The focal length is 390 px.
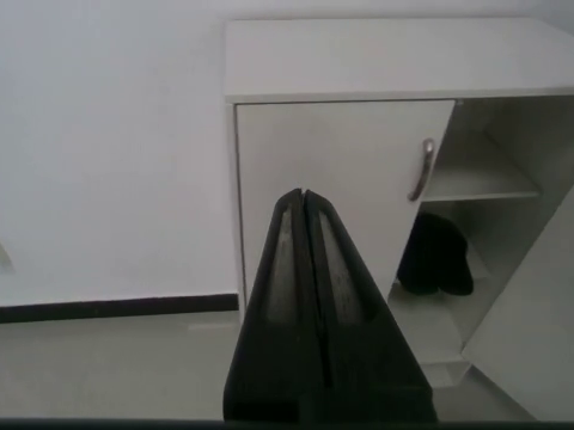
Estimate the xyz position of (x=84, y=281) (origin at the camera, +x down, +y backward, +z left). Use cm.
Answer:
(16.1, -92.7, 49.2)

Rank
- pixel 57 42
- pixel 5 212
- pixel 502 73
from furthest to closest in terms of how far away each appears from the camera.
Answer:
pixel 5 212 > pixel 57 42 > pixel 502 73

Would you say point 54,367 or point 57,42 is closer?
point 57,42

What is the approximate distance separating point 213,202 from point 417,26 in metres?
0.48

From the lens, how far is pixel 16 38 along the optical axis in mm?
565

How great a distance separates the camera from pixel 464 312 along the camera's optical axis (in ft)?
2.78

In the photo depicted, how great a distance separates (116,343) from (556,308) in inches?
37.04

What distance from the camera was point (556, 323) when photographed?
64.6cm

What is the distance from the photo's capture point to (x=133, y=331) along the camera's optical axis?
996mm

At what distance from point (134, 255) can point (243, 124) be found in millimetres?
611

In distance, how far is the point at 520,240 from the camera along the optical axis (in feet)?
2.20

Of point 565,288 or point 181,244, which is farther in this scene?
point 181,244

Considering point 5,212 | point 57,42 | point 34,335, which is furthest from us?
point 34,335

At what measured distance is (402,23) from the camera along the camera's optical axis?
0.58 metres

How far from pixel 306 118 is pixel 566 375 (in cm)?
63.8

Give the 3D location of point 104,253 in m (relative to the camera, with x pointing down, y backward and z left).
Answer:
(0.088, -0.874, 0.416)

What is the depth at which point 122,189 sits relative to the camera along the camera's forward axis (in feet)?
2.50

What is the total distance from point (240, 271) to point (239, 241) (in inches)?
2.39

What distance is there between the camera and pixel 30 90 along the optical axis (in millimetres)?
615

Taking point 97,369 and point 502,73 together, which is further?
point 97,369

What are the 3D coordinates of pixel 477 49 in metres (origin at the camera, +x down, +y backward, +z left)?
(-0.207, -0.499, -0.237)

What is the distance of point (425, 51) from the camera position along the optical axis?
48.4cm

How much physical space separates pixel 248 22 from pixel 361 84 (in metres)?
0.27
